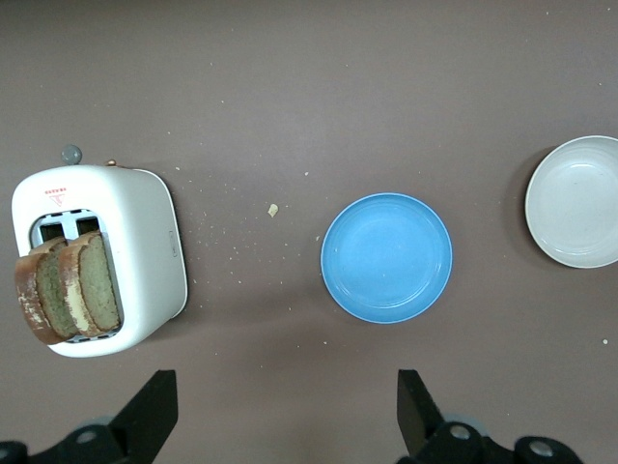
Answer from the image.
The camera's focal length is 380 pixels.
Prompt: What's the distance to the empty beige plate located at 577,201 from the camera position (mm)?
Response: Roughly 570 mm from the viewpoint.

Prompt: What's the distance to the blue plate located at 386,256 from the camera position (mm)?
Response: Roughly 579 mm from the viewpoint.

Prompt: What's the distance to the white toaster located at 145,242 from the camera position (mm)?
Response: Roughly 452 mm from the viewpoint.

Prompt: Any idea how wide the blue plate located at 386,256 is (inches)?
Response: Close to 7.8 in.

